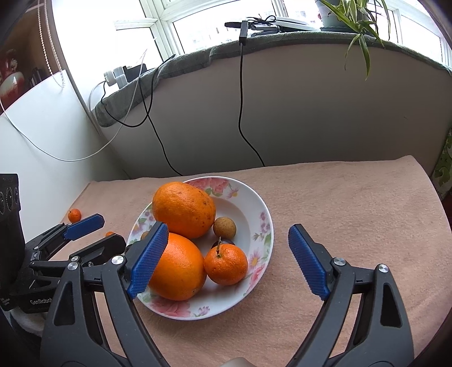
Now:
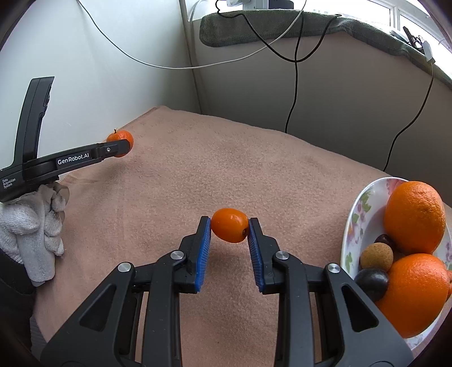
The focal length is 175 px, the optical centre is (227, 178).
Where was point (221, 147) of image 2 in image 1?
[113, 201]
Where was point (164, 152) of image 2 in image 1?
[91, 212]
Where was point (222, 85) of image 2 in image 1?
[125, 151]
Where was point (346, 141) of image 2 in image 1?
[213, 154]
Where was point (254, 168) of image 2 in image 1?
[122, 208]
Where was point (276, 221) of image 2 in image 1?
[125, 233]
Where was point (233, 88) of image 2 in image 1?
[131, 150]
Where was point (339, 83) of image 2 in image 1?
[181, 117]
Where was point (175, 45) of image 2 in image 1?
[87, 134]
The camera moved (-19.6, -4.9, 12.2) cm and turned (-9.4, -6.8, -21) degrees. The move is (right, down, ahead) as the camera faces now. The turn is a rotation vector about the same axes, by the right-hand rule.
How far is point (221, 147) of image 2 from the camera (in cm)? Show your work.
Same point in image 1: (113, 201)
Lens distortion: too large to triangulate
Depth ~ 22.4 cm
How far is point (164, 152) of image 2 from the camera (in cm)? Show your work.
Same point in image 1: (91, 212)
Lens distortion: too large to triangulate
Depth ~ 23.3 cm
